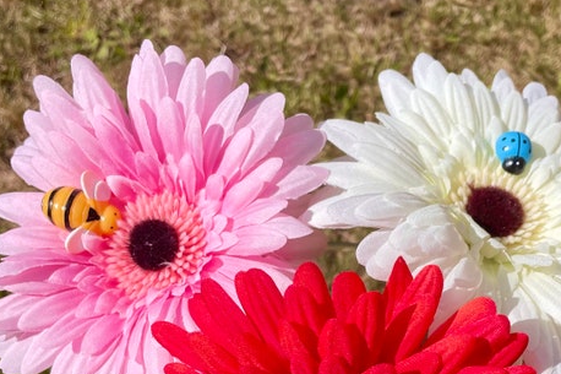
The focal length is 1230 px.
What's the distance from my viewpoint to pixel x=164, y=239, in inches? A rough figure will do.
approximately 14 inches
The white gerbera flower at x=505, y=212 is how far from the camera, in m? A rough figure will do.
approximately 0.36 meters
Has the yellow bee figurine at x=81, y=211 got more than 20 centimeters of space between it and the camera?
yep
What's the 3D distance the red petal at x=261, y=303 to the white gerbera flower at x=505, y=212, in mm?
approximately 84 millimeters
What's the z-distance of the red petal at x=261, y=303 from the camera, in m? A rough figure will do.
approximately 0.31 meters
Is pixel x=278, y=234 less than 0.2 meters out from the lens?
nope
